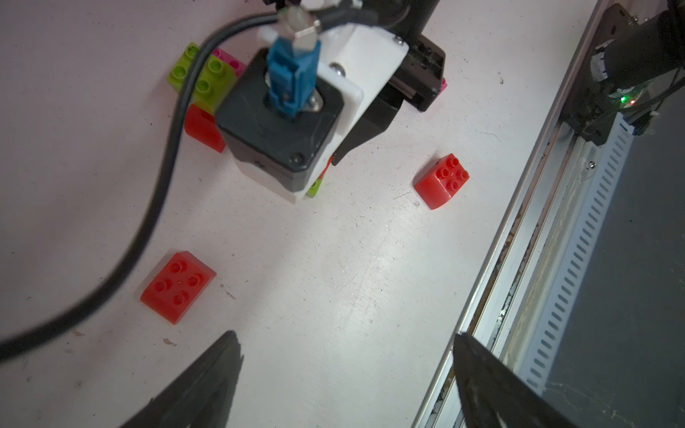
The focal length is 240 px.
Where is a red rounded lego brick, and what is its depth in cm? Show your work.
Position in the image: (443, 180)
Edge pixels: (430, 170), (454, 194)
Size in the image = sqrt((454 - 430)^2 + (194 - 170)^2) = 34 px
True size: about 3.4 cm
Distance from the camera = focal length * true size / size in the image = 240 * 3.4 / 34 = 24.0 cm
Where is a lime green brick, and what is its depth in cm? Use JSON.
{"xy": [217, 77], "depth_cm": 16.5}
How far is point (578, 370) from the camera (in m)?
0.281
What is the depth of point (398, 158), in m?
0.255
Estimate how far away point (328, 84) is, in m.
0.079
